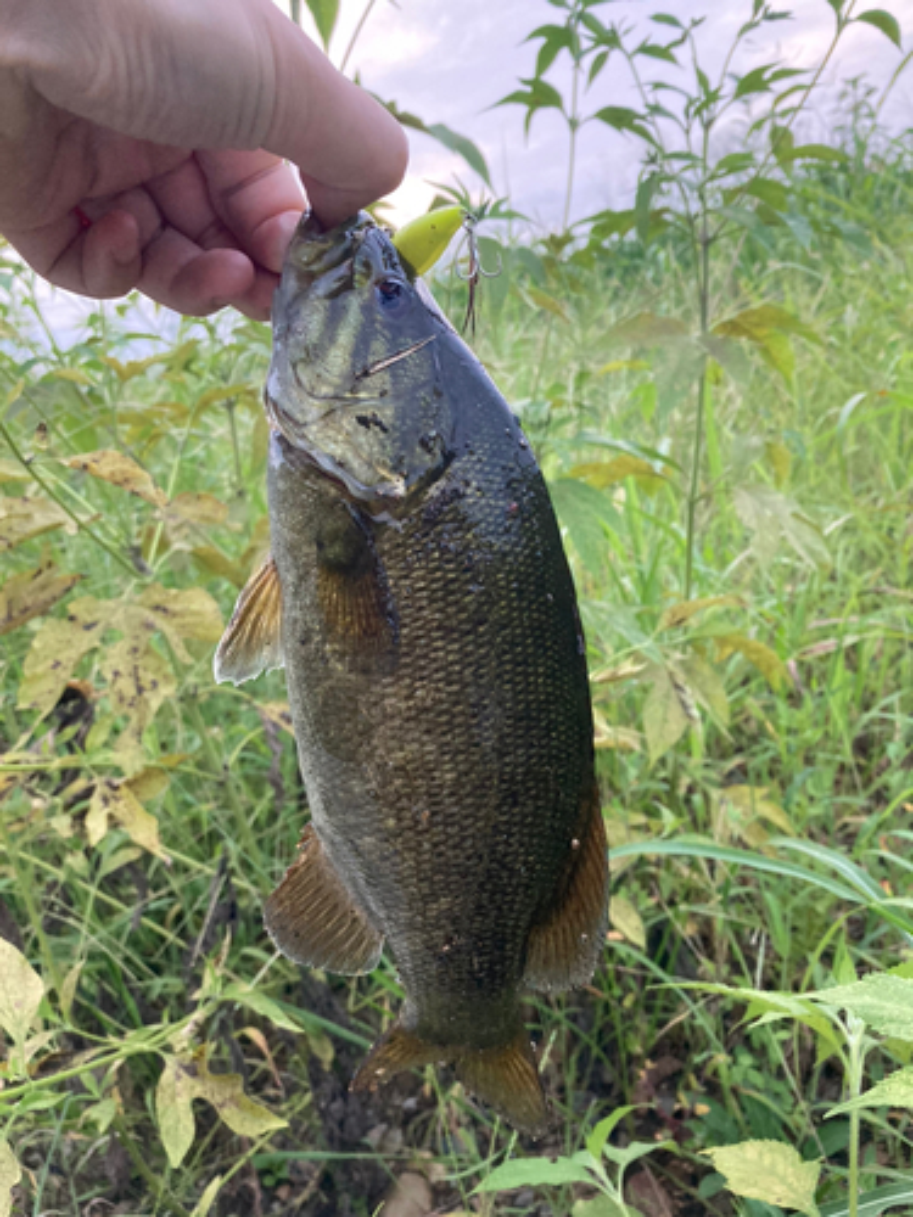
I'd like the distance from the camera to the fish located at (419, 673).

34.3 cm

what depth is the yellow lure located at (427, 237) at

34.9 cm

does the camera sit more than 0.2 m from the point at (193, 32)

yes

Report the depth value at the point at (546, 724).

34.6 cm

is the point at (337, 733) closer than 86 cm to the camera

yes

